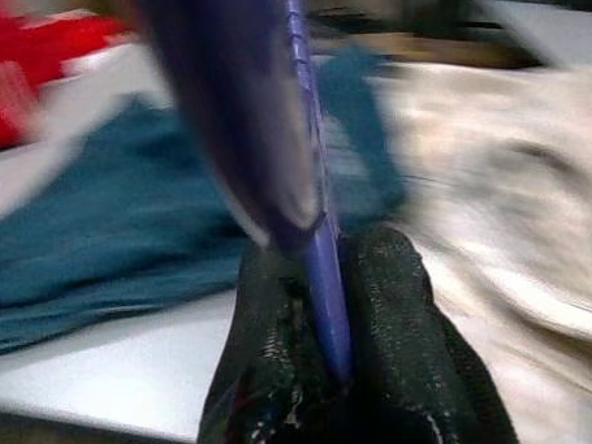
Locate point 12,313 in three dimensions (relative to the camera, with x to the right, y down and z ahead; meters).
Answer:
(-0.144, 0.046, 0.269)

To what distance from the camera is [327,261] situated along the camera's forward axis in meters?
0.068

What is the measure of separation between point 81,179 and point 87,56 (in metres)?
0.353

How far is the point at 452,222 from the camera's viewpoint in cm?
32.0

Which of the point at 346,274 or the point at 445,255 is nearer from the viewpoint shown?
the point at 346,274

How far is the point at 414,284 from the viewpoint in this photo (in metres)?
0.073

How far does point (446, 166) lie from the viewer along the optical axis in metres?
0.336

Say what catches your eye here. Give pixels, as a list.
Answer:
- single purple hanger [297,111]

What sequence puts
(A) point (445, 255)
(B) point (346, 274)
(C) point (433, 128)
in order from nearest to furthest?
(B) point (346, 274) < (A) point (445, 255) < (C) point (433, 128)

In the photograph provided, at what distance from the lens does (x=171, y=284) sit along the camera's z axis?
0.299m

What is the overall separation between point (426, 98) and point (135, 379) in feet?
1.140

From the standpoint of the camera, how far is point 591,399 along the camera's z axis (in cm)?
25.9

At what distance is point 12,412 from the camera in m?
0.228

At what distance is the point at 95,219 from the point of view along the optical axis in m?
0.326

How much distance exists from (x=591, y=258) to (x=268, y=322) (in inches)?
11.85

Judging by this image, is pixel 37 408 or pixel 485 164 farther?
pixel 485 164

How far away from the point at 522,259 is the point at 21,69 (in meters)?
0.535

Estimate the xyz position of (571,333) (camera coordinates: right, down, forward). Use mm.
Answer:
(140, 57, 266)
